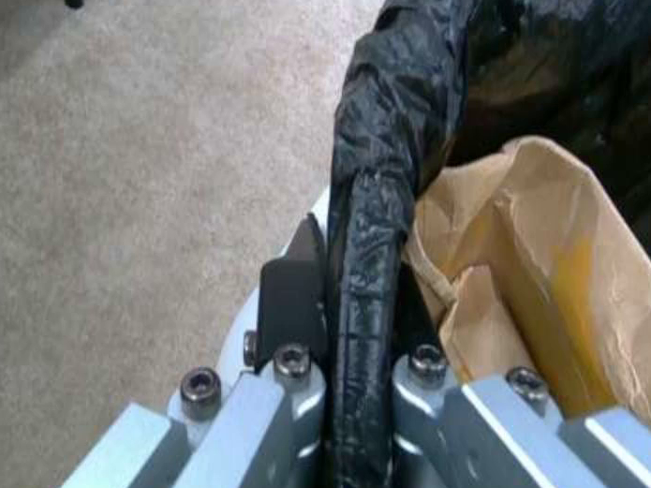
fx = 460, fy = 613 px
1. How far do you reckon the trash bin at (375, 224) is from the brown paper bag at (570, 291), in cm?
Approximately 9.1 centimeters
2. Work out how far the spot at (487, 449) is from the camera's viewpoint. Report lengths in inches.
Approximately 3.0 inches
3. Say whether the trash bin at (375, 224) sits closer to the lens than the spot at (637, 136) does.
Yes
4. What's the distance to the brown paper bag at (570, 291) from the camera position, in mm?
Approximately 156 millimeters
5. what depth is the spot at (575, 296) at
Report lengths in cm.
Approximately 15.5 centimeters
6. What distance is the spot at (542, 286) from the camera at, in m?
Approximately 0.164 meters
